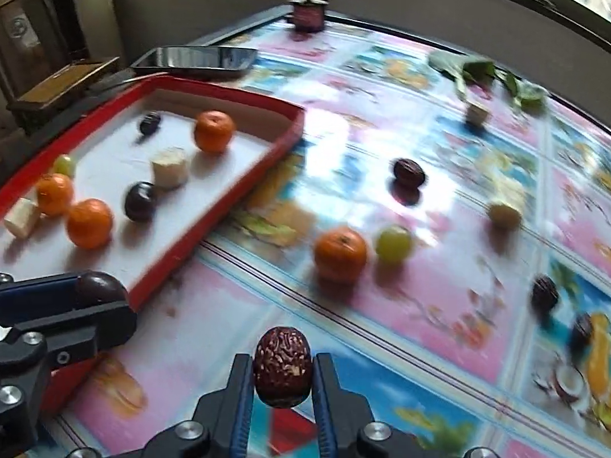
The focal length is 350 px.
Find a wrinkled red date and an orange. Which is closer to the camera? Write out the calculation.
Wrinkled red date: at (282, 375), depth ≈ 11.1 cm
Orange: at (338, 253), depth ≈ 19.3 cm
Depths: 11.1 < 19.3
Closer: wrinkled red date
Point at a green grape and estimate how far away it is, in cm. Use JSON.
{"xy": [394, 242], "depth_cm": 20.3}
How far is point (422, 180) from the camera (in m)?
0.24
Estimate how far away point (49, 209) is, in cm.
23.4
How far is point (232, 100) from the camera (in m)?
0.30
